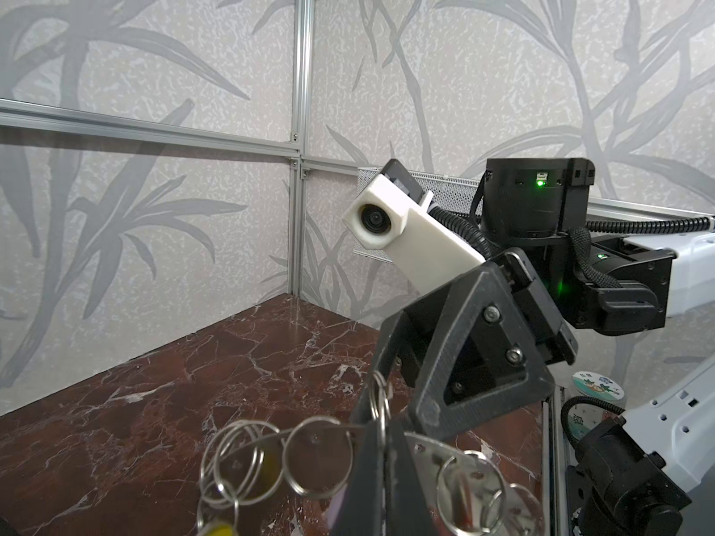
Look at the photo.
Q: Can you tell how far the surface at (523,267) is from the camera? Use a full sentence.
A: The surface at (523,267) is at a depth of 15.4 cm.
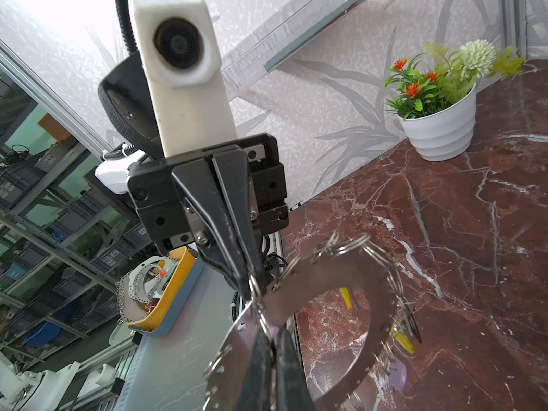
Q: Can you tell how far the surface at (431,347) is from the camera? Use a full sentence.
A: The surface at (431,347) is at a depth of 30.0 cm.
